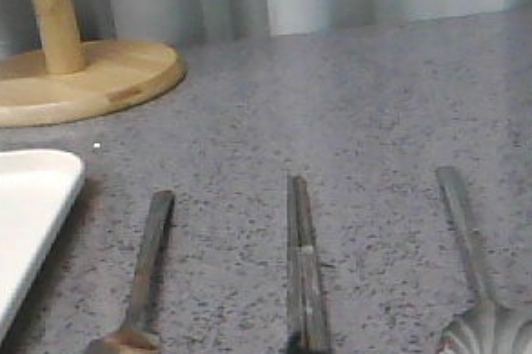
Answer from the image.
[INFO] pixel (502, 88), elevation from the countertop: 0.0 cm
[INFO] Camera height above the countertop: 16.8 cm
